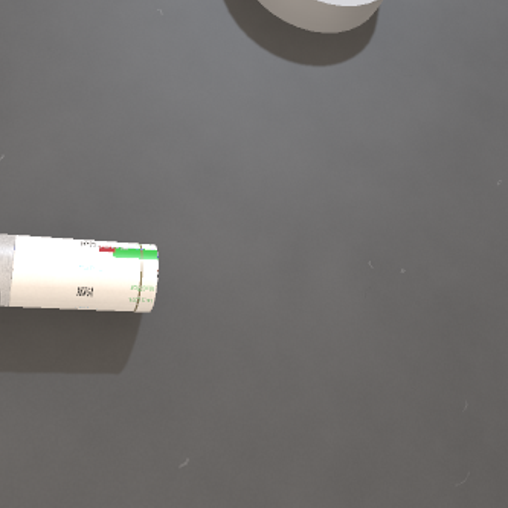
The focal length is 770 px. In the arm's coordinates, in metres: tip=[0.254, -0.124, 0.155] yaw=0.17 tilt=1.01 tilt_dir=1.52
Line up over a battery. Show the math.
Battery: pixel (52, 269)
Where the gripper would land if it went straight down: (166, 412)
Error right in the image ≈ -0.041 m
Error up in the image ≈ 0.034 m
Image right, in the arm's axes = (cos(yaw), sin(yaw)) = (cos(0.17), sin(0.17)) = (0.986, 0.169)
Image up, in the arm's axes = (-sin(yaw), cos(yaw)) = (-0.169, 0.986)
Move = error right * image right + error up * image up = -0.041 * (0.986, 0.169) + 0.034 * (-0.169, 0.986) = (-0.046, 0.027) m
Goal = tip + move = (0.254, -0.124) + (-0.046, 0.027) = (0.208, -0.097) m
Length of the move = sqrt((-0.046)^2 + 0.027^2) = 0.053 m
Lined up to begin with (within 0.02 m)? 0.053 >= 0.02, so no
